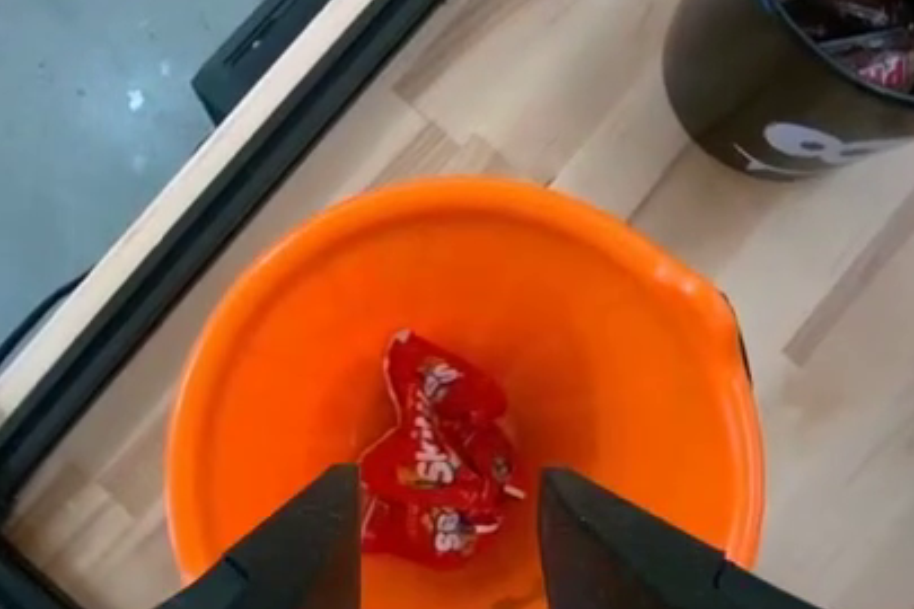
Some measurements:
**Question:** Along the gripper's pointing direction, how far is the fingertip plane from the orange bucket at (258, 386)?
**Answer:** To be level with the orange bucket at (258, 386), the gripper must still advance 12.0 centimetres.

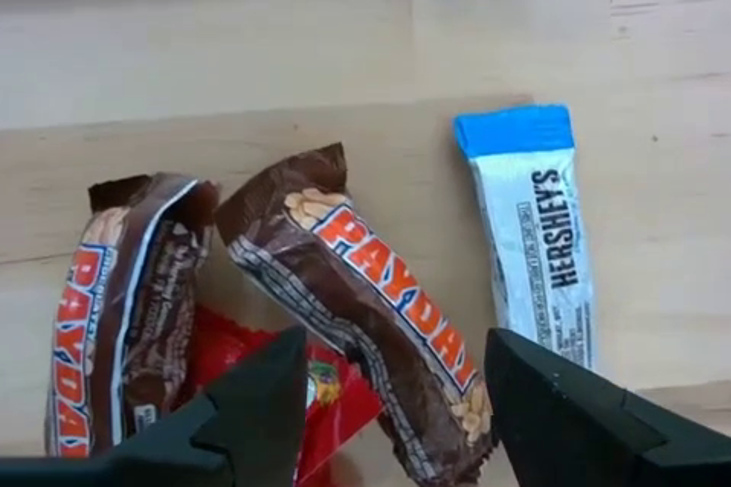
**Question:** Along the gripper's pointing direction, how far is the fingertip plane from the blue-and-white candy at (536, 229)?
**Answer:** To be level with the blue-and-white candy at (536, 229), the gripper must still advance 2.8 centimetres.

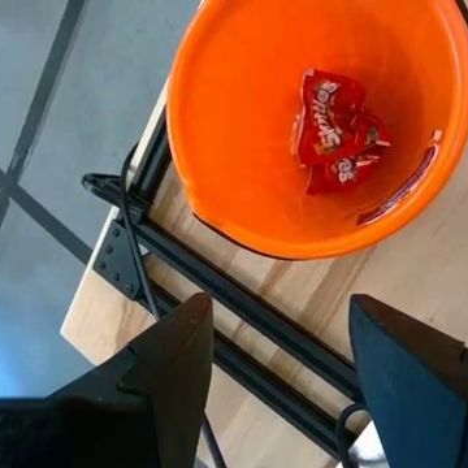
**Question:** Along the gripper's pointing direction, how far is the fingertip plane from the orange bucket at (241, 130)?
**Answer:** To be level with the orange bucket at (241, 130), the gripper must still advance 21.3 centimetres.

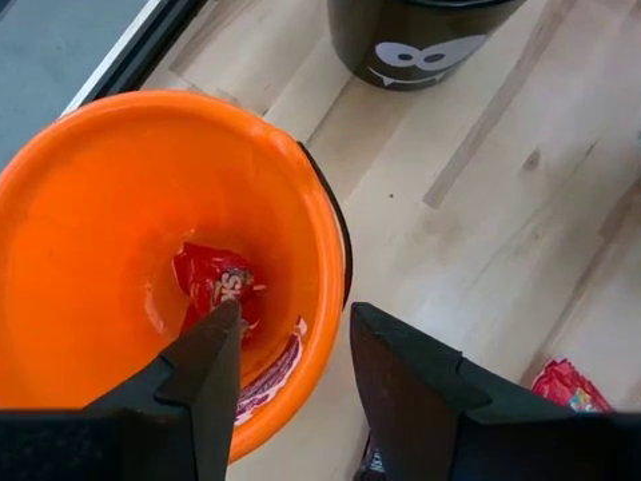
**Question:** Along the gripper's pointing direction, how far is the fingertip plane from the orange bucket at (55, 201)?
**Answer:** To be level with the orange bucket at (55, 201), the gripper must still advance 11.8 centimetres.

